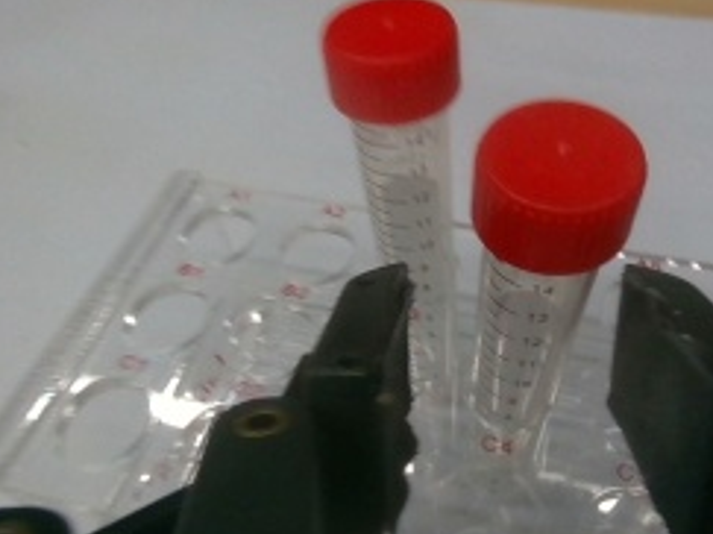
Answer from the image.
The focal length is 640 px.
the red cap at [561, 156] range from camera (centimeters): 7.5
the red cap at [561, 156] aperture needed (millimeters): 19
